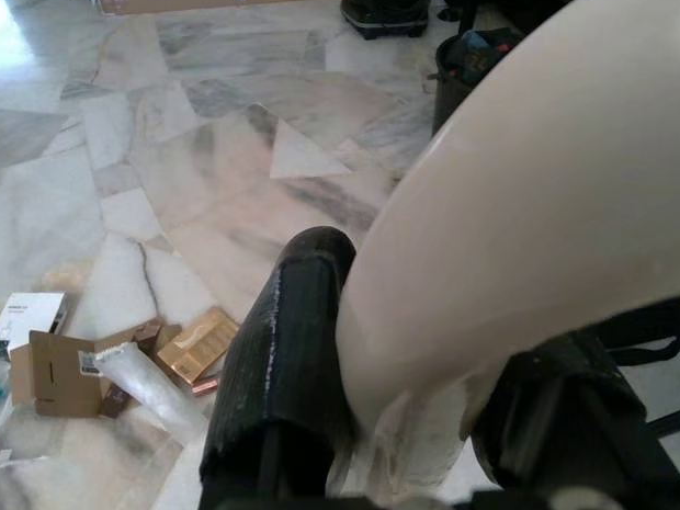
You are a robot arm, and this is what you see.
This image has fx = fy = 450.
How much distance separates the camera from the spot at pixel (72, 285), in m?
0.931 m
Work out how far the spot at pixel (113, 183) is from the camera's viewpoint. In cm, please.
112.0 cm
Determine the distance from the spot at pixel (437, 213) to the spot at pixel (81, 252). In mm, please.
1078 mm
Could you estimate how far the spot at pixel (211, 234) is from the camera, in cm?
101.5 cm
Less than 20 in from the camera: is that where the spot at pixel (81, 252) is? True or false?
false
